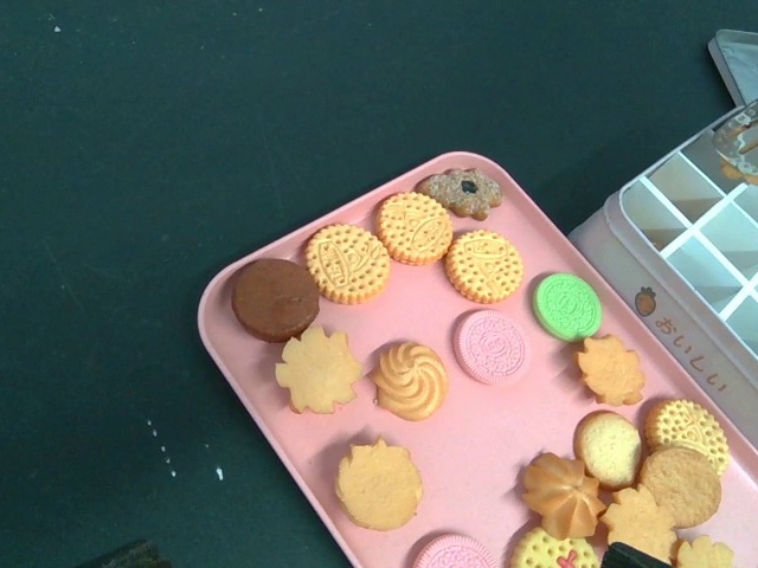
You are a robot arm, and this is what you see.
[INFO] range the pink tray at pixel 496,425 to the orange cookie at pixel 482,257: 9.7 cm
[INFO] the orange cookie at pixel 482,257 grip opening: 4.6 cm
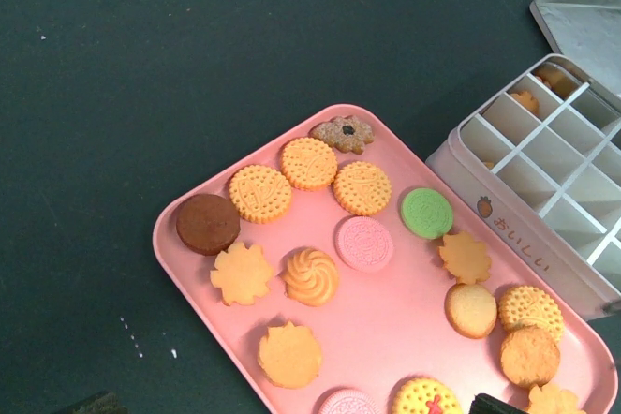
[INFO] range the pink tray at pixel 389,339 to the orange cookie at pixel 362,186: 11.6 cm
